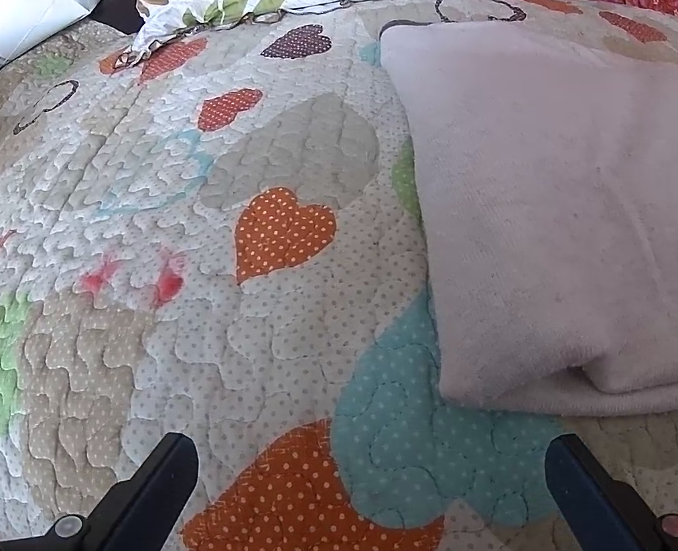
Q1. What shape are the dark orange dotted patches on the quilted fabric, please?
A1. They are heart-shaped.

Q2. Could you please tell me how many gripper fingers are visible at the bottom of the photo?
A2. There are two gripper fingers visible.

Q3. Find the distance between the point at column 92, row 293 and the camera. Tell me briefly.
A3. About 0.206 metres.

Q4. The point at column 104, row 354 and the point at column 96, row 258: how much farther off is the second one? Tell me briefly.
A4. Around 0.045 metres deeper.

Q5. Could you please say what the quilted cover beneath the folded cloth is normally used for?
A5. It is normally used to cover a bed and help keep people warm.

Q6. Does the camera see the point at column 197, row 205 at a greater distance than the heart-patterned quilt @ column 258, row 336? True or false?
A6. true

